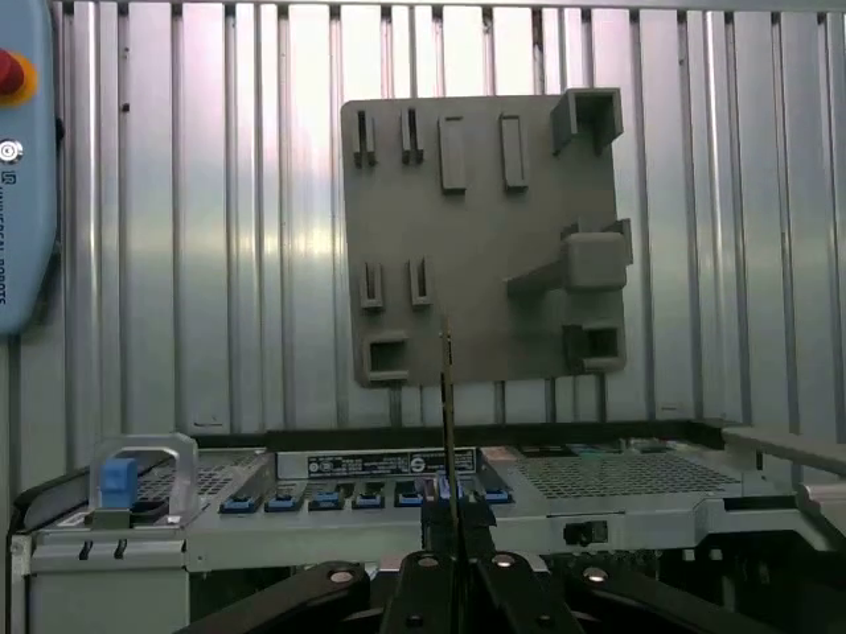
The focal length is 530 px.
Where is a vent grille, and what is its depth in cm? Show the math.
Position in the image: (629, 474)
Edge pixels: (529, 479), (713, 470)
Size in pixels = √((713 − 529)² + (479 − 470)²) = 184 px
Physical size ≈ 10.7 cm
Depth = focal length × physical size / size in pixels = 530 × 10.7 / 184 = 30.8 cm
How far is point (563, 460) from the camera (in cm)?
33.5
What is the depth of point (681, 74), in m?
0.423
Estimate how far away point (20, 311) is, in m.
0.349
